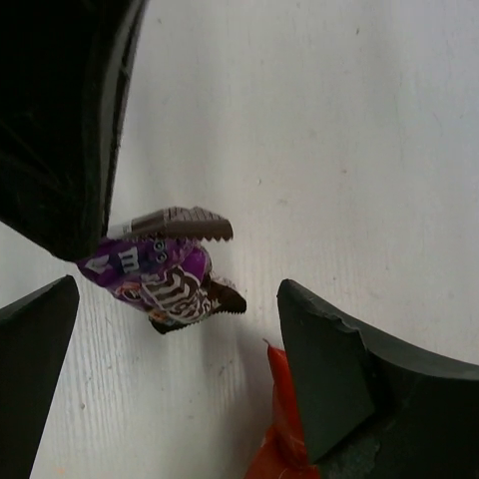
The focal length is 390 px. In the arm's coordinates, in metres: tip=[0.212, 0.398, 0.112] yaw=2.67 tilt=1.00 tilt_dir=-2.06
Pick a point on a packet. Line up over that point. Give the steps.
Packet: pixel (151, 261)
Where the gripper would land: (176, 288)
Offset right in the image ≈ -0.009 m
Offset up in the image ≈ 0.009 m
Image right, in the arm's axes = (cos(yaw), sin(yaw)) = (cos(2.67), sin(2.67)) = (-0.891, 0.454)
Image up, in the arm's axes = (-sin(yaw), cos(yaw)) = (-0.454, -0.891)
Move = offset right × image right + offset up × image up = -0.009 × (-0.891, 0.454) + 0.009 × (-0.454, -0.891) = (0.004, -0.012) m
Target = tip + move = (0.212, 0.398) + (0.004, -0.012) = (0.216, 0.386) m
Distance to move = √(0.004² + (-0.012)²) = 0.013 m
Lined up to begin with (within 0.02 m)? 0.013 < 0.02, so yes
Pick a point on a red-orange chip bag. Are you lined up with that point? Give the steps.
Red-orange chip bag: pixel (282, 458)
Where the gripper would land: (176, 288)
Offset right in the image ≈ 0.049 m
Offset up in the image ≈ -0.076 m
Image right, in the arm's axes = (cos(yaw), sin(yaw)) = (cos(2.67), sin(2.67)) = (-0.891, 0.454)
Image up, in the arm's axes = (-sin(yaw), cos(yaw)) = (-0.454, -0.891)
Move = offset right × image right + offset up × image up = 0.049 × (-0.891, 0.454) + (-0.076) × (-0.454, -0.891) = (-0.009, 0.090) m
Target = tip + move = (0.212, 0.398) + (-0.009, 0.090) = (0.203, 0.488) m
Distance to move = √((-0.009)² + 0.090²) = 0.090 m
Lined up (within 0.02 m)? 0.090 ≥ 0.02, so no
